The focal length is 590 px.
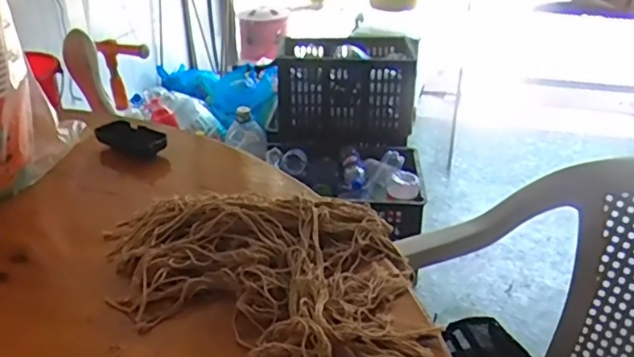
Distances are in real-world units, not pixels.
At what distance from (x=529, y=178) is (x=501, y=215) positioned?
151.1 centimetres

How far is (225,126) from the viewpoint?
85.38 inches

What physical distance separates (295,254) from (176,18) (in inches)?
91.32

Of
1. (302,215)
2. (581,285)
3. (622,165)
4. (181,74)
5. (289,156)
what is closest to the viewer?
(302,215)

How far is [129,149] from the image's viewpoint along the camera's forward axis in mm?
802

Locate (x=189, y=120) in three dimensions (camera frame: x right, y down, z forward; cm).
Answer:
(-49.5, -22.7, 229.3)

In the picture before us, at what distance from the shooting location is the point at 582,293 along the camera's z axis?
2.944 ft

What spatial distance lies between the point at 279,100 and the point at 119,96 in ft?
1.616

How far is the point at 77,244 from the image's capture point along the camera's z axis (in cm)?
76.0

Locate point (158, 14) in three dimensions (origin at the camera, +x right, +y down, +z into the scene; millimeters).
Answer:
(-701, -726, 2604)

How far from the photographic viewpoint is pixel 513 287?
174.5 centimetres

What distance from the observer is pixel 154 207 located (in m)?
0.678

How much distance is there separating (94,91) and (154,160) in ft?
2.851

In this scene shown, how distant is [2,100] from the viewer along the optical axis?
641 mm

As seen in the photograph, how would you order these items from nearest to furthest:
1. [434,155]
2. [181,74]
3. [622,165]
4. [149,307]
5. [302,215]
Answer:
[149,307] < [302,215] < [622,165] < [434,155] < [181,74]

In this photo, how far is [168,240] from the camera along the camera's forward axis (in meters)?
0.616

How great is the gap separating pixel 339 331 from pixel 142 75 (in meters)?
2.294

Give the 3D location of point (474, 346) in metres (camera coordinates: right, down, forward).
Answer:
(0.258, 0.277, 0.970)

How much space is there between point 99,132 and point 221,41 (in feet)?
6.969

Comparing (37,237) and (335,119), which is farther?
(335,119)

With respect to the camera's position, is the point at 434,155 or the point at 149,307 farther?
the point at 434,155

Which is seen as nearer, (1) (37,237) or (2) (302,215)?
(2) (302,215)

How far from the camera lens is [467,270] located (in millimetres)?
1757
